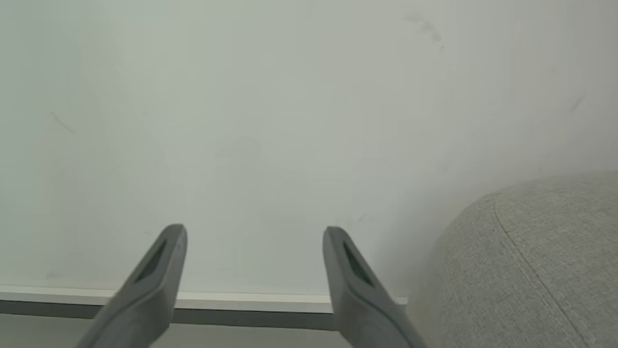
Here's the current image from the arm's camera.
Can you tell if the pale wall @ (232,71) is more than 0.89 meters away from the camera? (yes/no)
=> No
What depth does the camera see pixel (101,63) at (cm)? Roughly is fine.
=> ~37 centimeters
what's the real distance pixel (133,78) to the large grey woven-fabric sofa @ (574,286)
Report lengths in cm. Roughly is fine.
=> ~42 centimeters
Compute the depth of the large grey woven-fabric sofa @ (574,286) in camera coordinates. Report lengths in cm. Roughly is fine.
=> ~19 centimeters
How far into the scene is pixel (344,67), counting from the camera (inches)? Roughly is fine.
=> ~15 inches
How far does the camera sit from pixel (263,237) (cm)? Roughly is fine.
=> ~47 centimeters
